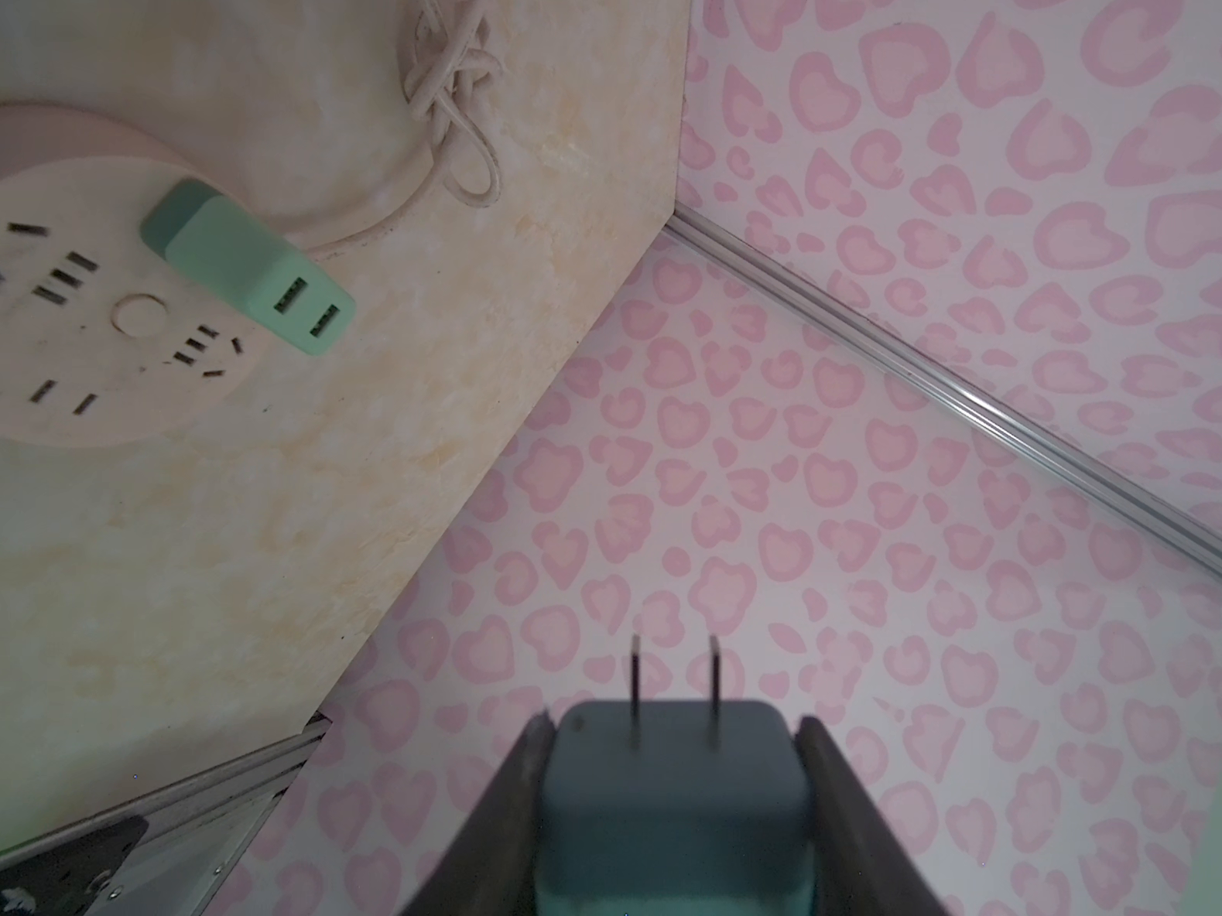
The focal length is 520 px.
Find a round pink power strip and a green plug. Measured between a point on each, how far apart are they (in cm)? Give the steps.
Round pink power strip: pixel (69, 309), depth: about 16.1 cm
Green plug: pixel (244, 264), depth: about 16.3 cm
Offset in the image plane: about 5.5 cm
Depth offset = 16.3 - 16.1 = 0.2 cm
Distance = sqrt(offset in the image plane^2 + depth offset^2) = sqrt(5.5^2 + 0.2^2) = 5.5 cm
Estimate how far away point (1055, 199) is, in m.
0.454
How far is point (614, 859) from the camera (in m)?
0.072
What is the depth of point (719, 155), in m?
0.622
